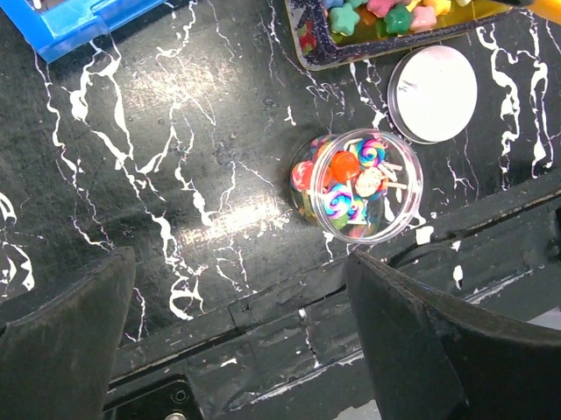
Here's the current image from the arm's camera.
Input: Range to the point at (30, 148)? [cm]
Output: 24.9
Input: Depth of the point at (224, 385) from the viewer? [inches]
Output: 12.8
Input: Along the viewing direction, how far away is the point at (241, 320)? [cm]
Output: 32.6
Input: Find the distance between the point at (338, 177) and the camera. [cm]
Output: 29.2
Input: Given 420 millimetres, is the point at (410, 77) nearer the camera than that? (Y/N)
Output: Y
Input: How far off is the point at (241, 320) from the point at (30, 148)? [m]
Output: 0.213
